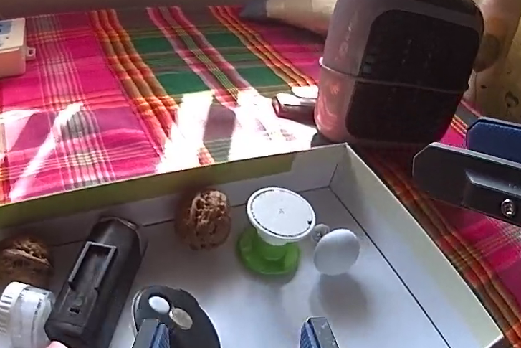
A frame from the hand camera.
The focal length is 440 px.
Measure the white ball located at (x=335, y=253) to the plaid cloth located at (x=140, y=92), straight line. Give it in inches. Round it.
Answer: 8
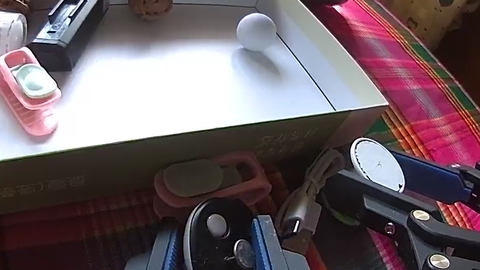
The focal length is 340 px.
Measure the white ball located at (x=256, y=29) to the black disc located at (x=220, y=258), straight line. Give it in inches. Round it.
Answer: 6
